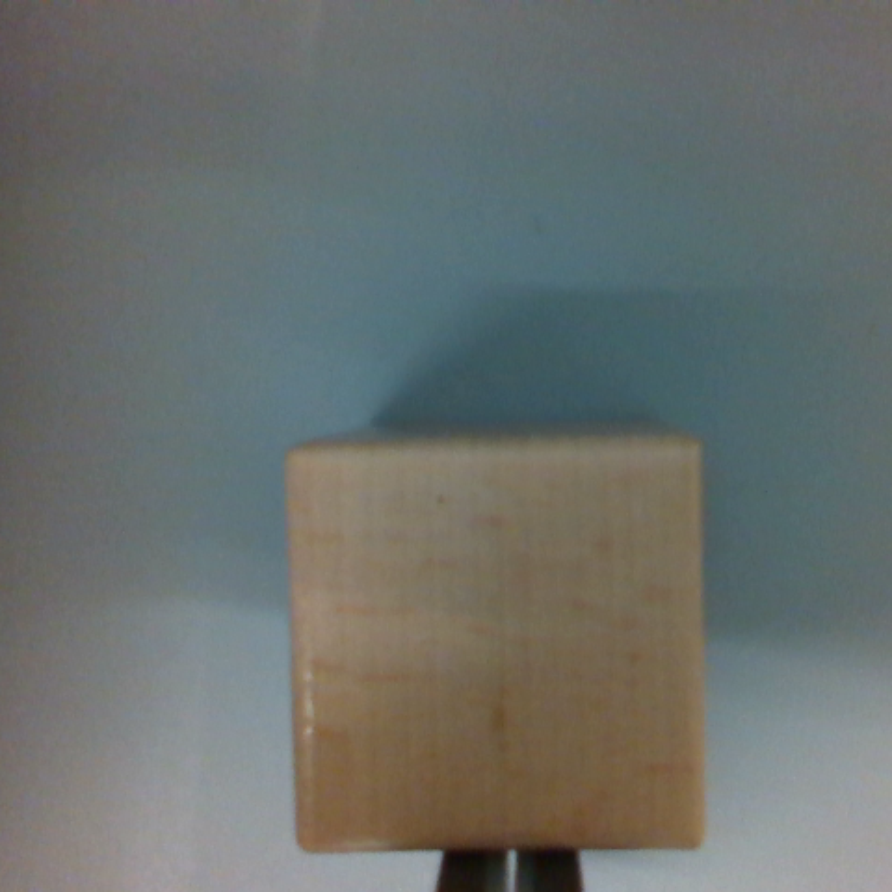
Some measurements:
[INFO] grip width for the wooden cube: 41 mm
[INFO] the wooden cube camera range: 113 mm
